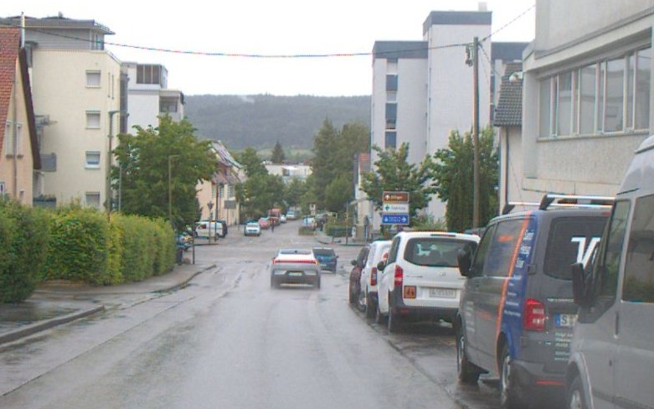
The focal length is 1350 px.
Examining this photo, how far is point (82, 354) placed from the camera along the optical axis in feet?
63.9

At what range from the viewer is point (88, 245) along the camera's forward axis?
46551 mm

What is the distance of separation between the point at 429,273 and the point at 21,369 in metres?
10.7

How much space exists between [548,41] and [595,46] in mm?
7662

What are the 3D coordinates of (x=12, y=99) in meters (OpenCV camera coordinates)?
(-11.85, -3.77, 50.45)

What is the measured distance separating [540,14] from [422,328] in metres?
18.0

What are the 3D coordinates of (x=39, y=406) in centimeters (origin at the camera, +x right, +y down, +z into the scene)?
(-272, 181, 1264)

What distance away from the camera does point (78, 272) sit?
153ft

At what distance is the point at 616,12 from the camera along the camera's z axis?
3368cm

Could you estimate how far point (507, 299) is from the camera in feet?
44.2

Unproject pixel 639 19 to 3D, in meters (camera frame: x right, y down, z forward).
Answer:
(6.79, -3.83, 29.95)

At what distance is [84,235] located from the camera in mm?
46651

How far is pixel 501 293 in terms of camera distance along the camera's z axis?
41.5 feet

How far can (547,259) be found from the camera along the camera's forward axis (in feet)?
41.5

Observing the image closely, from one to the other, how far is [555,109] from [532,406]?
94.0 ft

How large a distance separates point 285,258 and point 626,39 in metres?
23.5

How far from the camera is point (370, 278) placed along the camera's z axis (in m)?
32.4

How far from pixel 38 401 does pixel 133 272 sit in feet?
134
